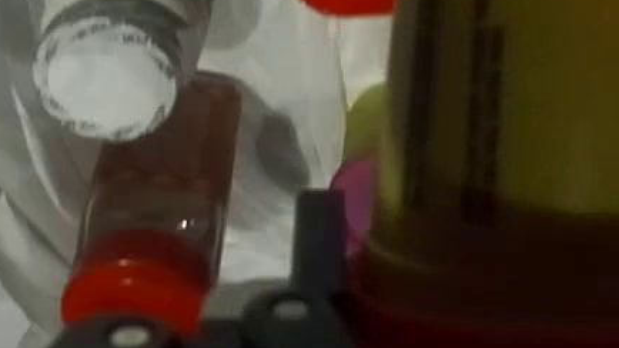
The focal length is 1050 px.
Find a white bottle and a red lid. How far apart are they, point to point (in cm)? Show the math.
White bottle: at (126, 13), depth ~ 27.6 cm
Red lid: at (139, 270), depth ~ 29.2 cm
Offset across the image ~ 7.0 cm
Depth offset = 29.2 - 27.6 = 1.6 cm
Straight-line distance = sqrt(offset across the image**2 + depth offset**2) = sqrt(7.0**2 + 1.6**2) = 7.2 cm
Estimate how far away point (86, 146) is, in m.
0.345
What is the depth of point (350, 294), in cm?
14.4
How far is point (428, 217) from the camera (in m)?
0.144
